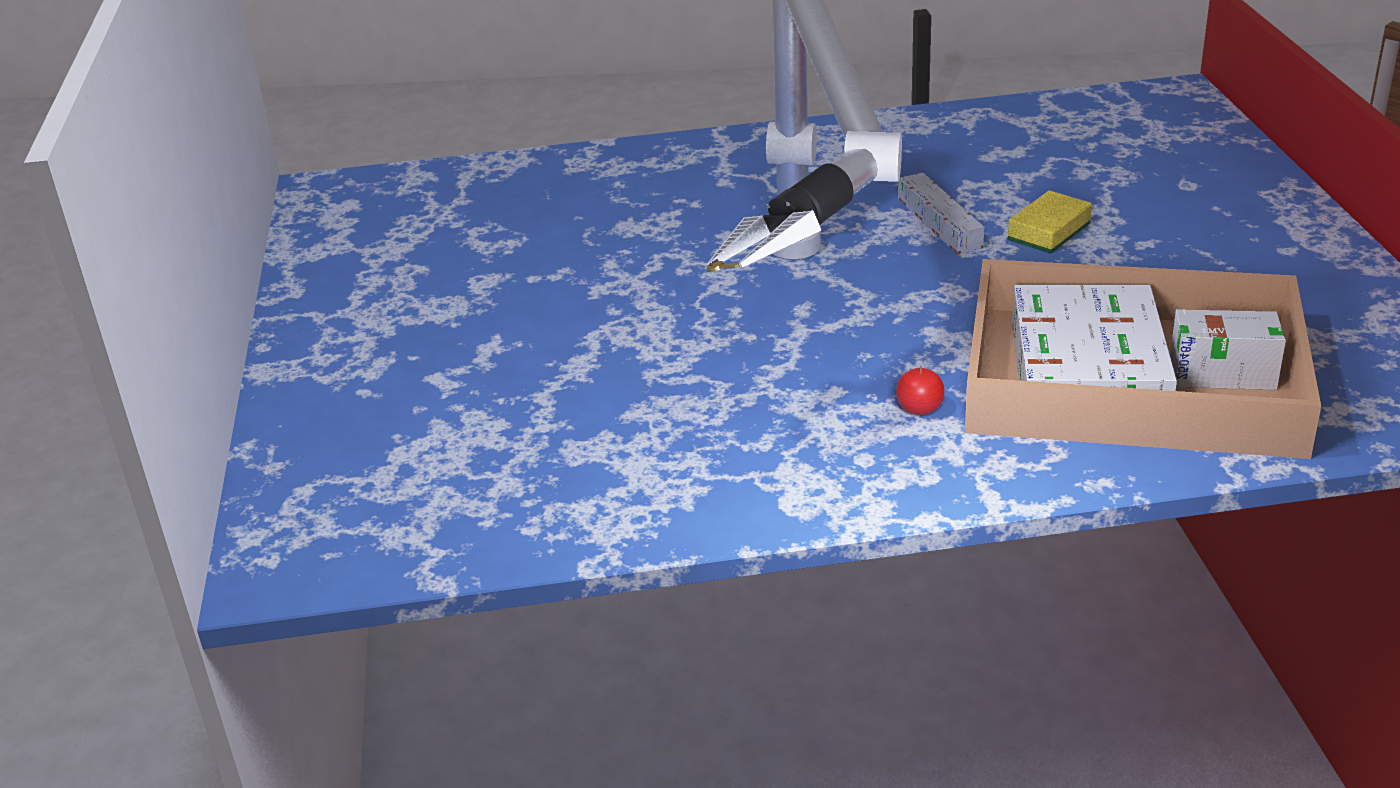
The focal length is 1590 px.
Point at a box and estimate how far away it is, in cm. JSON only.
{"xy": [1091, 336], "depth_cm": 198.6}
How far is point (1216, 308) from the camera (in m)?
2.10
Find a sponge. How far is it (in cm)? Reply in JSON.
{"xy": [1049, 221], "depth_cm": 230.1}
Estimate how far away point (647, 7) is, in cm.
509.7
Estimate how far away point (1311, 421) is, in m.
1.83
